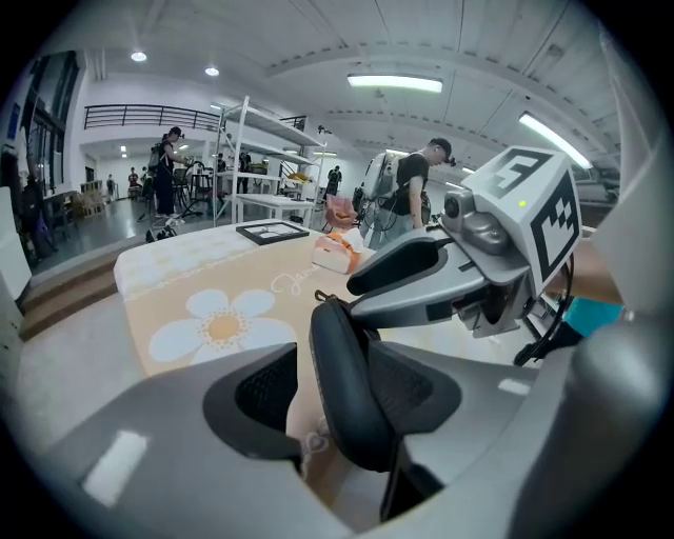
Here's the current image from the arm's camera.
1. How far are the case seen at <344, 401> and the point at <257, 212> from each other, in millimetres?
approx. 3312 millimetres
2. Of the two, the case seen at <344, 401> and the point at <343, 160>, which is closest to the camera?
the case seen at <344, 401>
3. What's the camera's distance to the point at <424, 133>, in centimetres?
approx. 261.9 centimetres
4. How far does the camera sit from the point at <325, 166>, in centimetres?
approx. 447.2 centimetres
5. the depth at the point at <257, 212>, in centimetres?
approx. 284.3 centimetres
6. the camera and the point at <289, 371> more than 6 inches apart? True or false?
false
